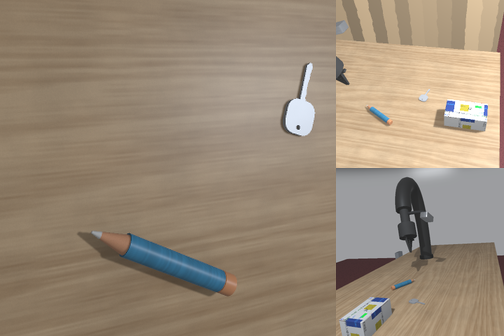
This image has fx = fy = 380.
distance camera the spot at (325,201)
That's 0.338 m.
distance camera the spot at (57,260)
That's 0.244 m.
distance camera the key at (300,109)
That's 0.318 m.
